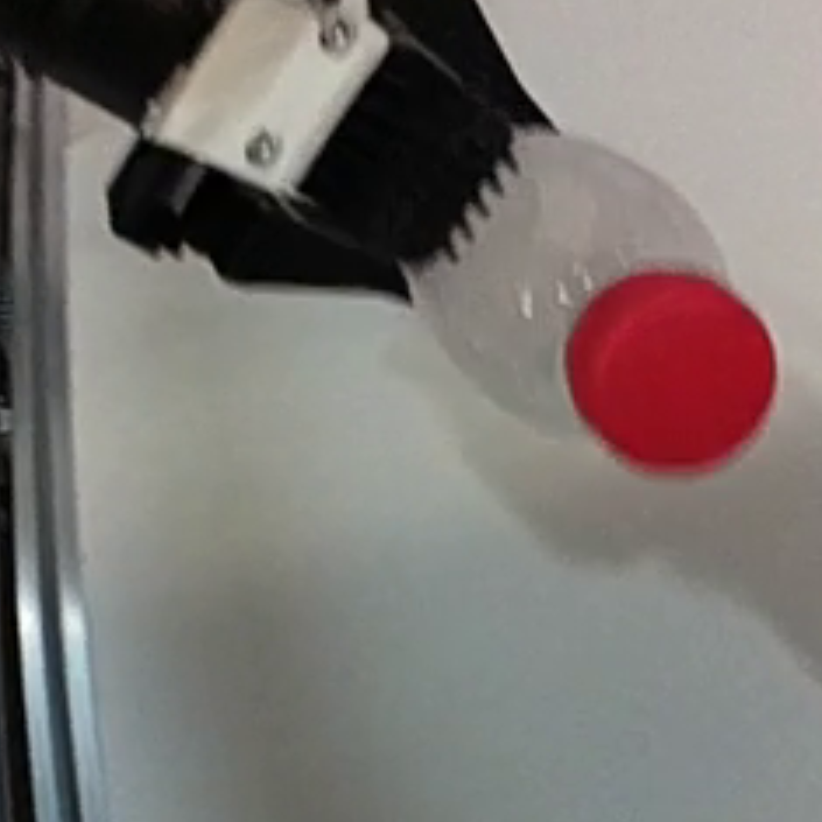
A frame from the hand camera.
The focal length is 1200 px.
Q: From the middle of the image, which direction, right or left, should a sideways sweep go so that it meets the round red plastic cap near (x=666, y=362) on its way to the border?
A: right
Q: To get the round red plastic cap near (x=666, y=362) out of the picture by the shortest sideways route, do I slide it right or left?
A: right
